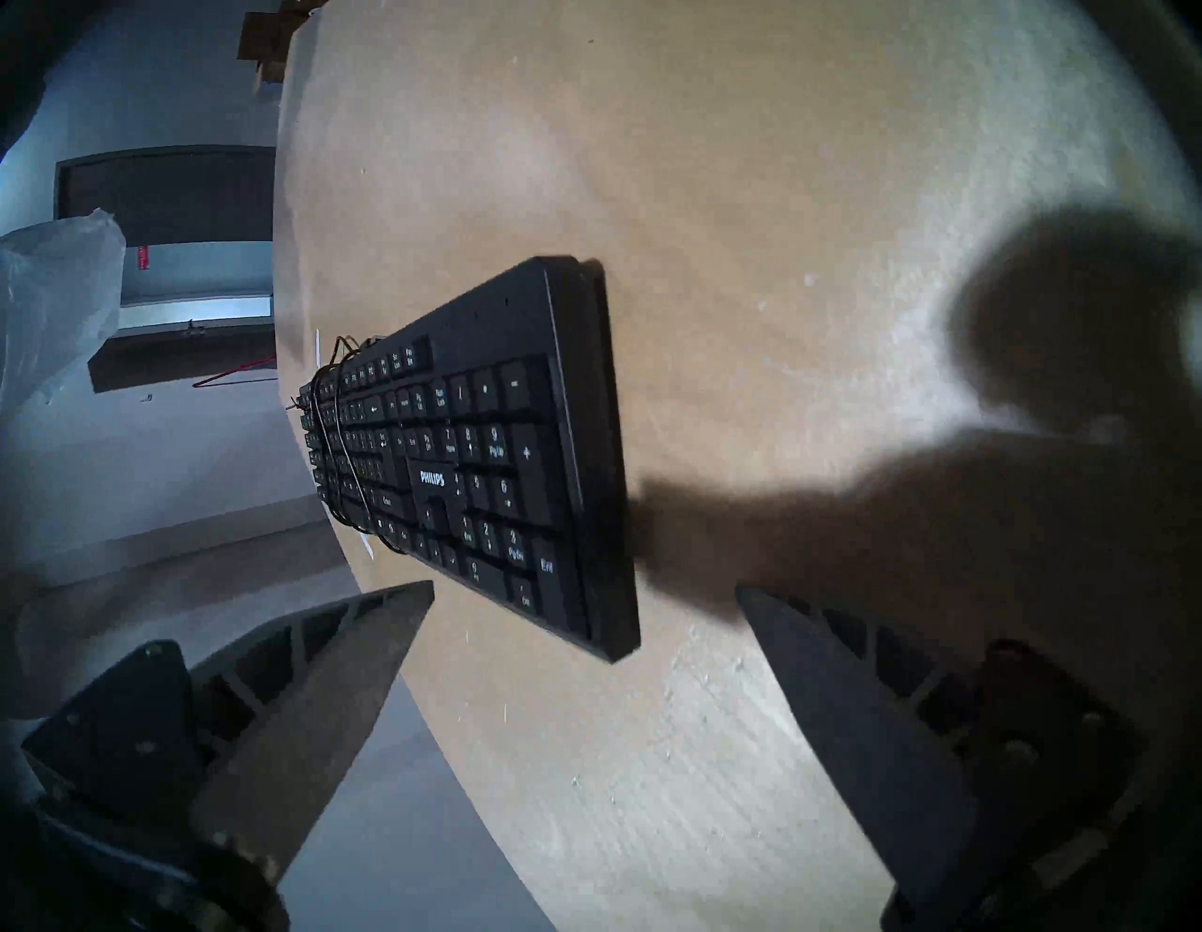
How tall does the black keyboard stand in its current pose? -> 1.1 inches.
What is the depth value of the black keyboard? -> 6.8 inches.
